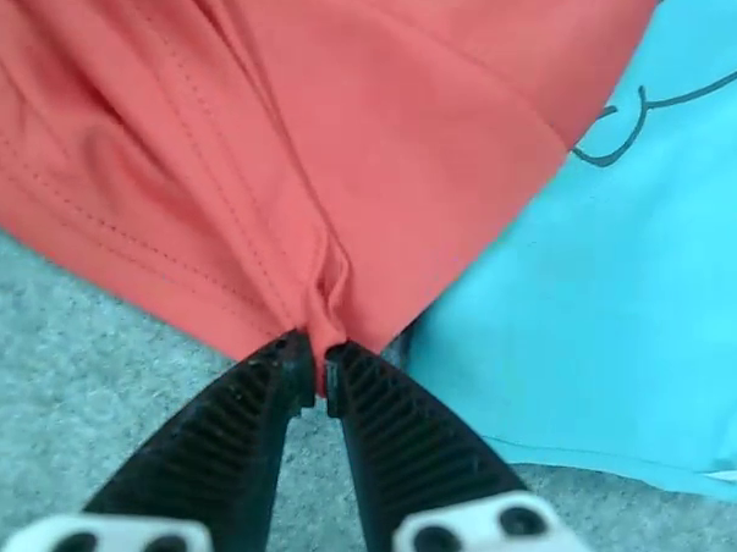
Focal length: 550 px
The spot at (355, 277): less than 34 cm from camera?
=> yes
Distance, the spot at (6, 500) to the spot at (247, 56)? Reply in plain English.
=> Approximately 14.0 cm.
Say the depth of the spot at (247, 56). Reply in plain English.
=> I'd estimate 13.4 cm.
Not the pixel distance, the real one: how far is the spot at (428, 507) from the spot at (355, 277)? Reply in plain English.
=> Close to 7.3 cm.
Please tell me the depth of the spot at (428, 507) as seen from the camera. Reply in plain English.
=> 8.3 cm or so.
Check if the spot at (110, 127) is closer to camera than the spot at (16, 548).
=> no
the camera and the spot at (260, 70) more than 7.2 cm apart?
=> yes
I'd like the distance from the camera to the spot at (6, 500). Reply in plain English.
=> Roughly 15.5 cm from the viewpoint.
